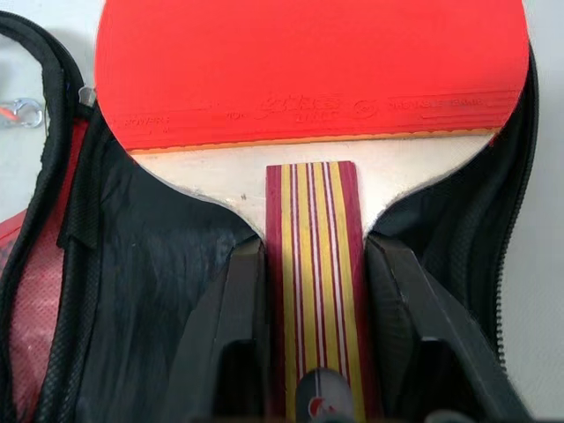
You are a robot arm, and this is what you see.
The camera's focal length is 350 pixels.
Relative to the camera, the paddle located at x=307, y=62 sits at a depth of 4 in.
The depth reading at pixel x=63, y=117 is 6 in.
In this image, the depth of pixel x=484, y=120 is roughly 4 in.
